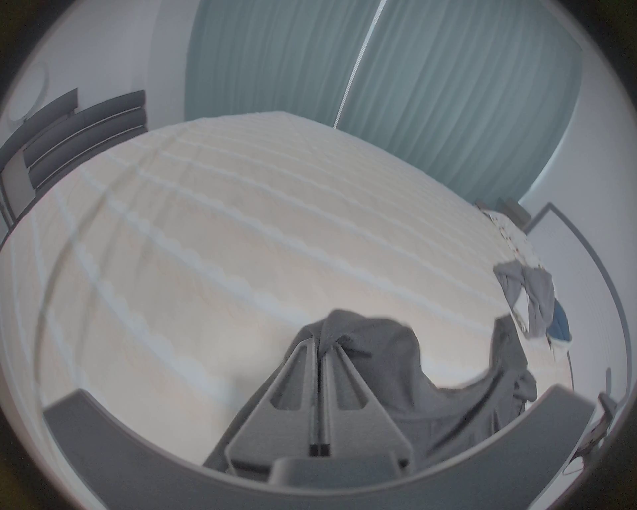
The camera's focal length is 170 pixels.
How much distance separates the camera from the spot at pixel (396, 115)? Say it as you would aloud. Nine hundred seventeen millimetres
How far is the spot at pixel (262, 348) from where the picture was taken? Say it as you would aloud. One hundred sixteen millimetres
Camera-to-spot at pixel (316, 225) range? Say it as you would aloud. Two hundred twenty-three millimetres
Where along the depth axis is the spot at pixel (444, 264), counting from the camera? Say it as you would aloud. Two hundred sixty-eight millimetres
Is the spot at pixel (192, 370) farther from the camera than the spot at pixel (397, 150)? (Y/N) N
